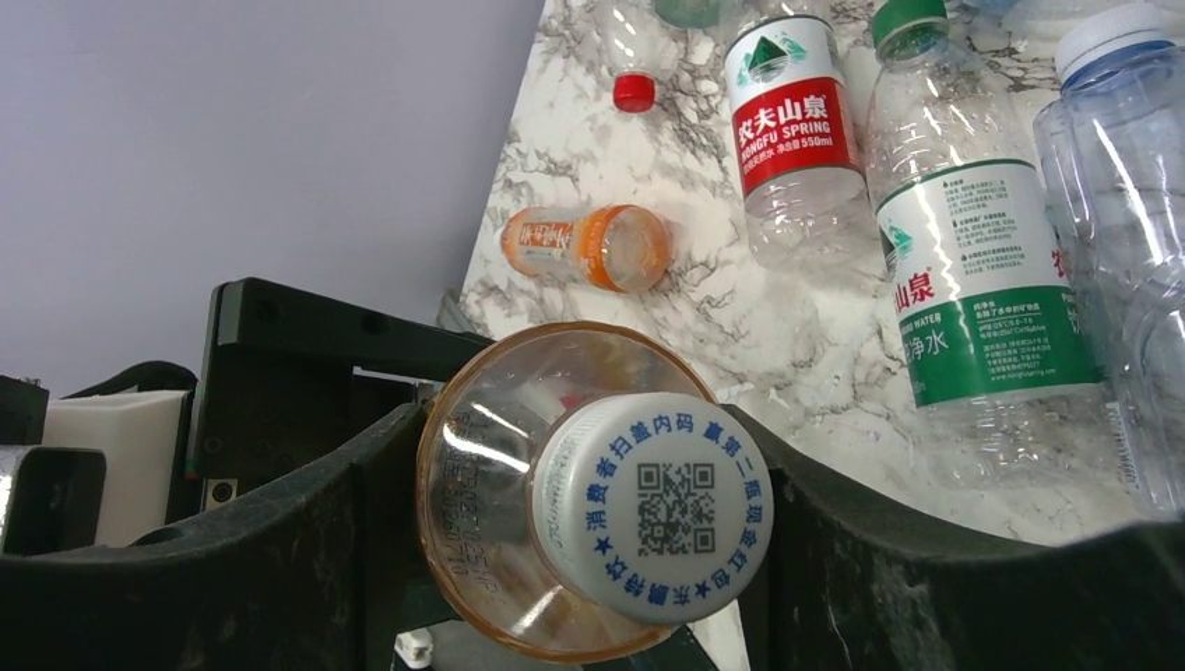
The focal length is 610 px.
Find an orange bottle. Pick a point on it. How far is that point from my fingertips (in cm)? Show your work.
Where the fingertips would meet: pixel (569, 414), depth ~ 14.9 cm
Orange bottle: pixel (602, 248), depth ~ 43.1 cm
Forward = object depth - fingertip depth = 43.1 - 14.9 = 28.2 cm
Right of the fingertips ~ 1.1 cm
Down from the fingertips ~ -8.3 cm
Total distance = sqrt(forward**2 + right**2 + down**2) = sqrt(28.2**2 + 1.1**2 + (-8.3)**2) = 29.4 cm
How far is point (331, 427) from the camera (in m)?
0.205
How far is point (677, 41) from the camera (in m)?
0.474
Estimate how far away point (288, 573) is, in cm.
7.5
